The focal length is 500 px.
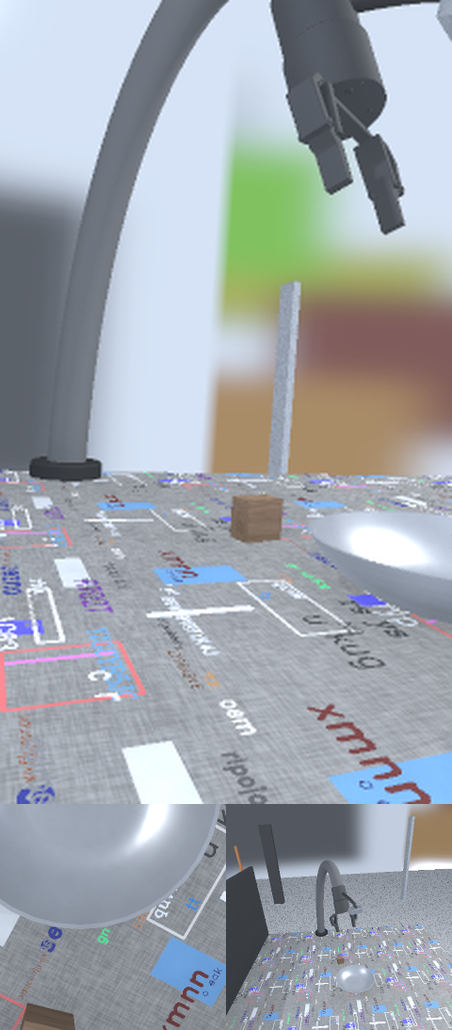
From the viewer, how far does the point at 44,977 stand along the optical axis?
38.3cm

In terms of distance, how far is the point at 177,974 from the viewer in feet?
1.29

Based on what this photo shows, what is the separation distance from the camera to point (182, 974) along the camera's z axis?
0.40m

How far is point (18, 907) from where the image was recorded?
13.13 inches

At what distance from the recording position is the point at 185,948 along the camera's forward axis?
0.39 m
